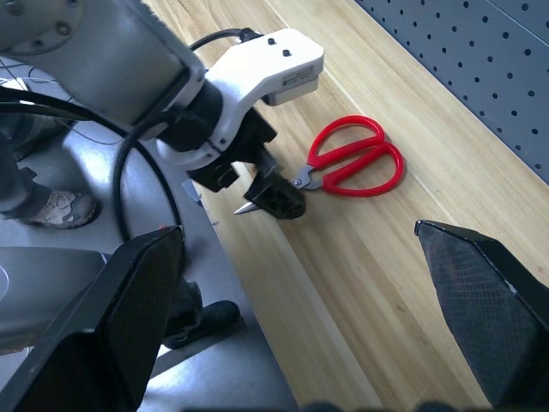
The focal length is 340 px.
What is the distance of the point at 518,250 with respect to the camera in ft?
0.921

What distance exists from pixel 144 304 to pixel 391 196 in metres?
0.276

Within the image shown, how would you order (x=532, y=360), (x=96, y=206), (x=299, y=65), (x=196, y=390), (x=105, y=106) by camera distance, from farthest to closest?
(x=96, y=206), (x=196, y=390), (x=299, y=65), (x=105, y=106), (x=532, y=360)

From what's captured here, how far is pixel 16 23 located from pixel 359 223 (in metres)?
0.262

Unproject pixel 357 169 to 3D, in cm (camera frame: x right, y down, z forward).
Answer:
(8.3, -3.5, 32.2)

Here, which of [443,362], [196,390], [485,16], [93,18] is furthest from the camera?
[196,390]

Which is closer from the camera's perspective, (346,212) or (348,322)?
(348,322)

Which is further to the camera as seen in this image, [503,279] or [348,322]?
[348,322]

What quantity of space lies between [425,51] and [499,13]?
0.321 feet

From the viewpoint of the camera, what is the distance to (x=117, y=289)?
0.066 metres

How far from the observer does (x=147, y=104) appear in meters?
0.180

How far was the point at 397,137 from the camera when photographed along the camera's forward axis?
13.41 inches

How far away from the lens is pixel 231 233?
307 mm

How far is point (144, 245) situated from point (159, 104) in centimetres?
12.4

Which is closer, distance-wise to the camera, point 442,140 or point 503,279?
point 503,279

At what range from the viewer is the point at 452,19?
324 millimetres

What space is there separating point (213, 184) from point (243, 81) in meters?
0.076

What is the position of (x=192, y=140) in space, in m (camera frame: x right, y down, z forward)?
(-0.045, -0.039, 0.198)

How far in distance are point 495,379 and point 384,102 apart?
1.106 feet

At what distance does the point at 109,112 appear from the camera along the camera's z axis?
172 millimetres

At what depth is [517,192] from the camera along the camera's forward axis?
30.4 centimetres

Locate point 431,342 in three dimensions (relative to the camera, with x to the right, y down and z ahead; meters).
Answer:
(0.125, 0.105, 0.258)

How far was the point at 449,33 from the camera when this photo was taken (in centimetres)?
33.5
